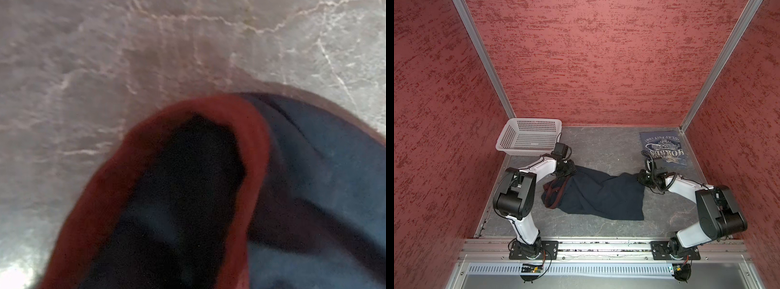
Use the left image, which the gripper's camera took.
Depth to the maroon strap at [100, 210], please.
approximately 10.3 cm
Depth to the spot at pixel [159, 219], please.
approximately 10.0 cm
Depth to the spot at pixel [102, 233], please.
approximately 10.3 cm
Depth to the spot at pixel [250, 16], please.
approximately 10.0 cm
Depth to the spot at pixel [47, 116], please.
approximately 10.1 cm
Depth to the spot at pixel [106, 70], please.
approximately 9.9 cm
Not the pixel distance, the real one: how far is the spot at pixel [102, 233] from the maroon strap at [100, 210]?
approximately 0.6 cm
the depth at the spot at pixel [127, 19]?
approximately 9.7 cm
